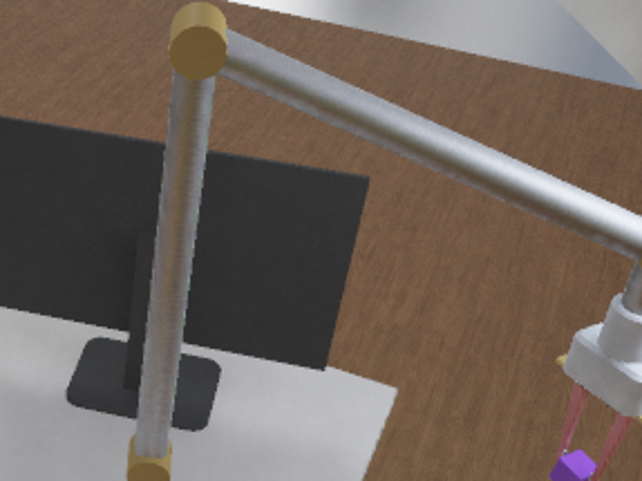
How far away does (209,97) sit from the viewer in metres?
1.105

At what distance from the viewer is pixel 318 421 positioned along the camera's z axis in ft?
5.686

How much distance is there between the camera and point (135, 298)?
5.271 ft

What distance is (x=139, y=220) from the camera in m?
1.568

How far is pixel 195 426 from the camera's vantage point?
1657mm

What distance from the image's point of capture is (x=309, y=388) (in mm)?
1796

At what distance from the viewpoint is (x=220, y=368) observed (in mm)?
1782

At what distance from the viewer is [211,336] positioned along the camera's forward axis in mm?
1664

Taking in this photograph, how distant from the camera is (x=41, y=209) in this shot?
1.571 metres
